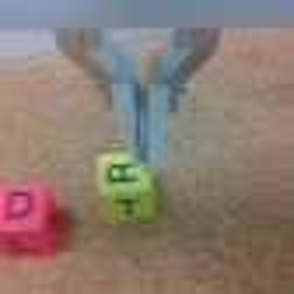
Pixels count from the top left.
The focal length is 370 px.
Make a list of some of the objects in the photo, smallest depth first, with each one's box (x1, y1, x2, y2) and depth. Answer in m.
1. pink letter block: [0, 182, 63, 259], 0.223 m
2. yellow-green letter block: [98, 154, 154, 224], 0.238 m

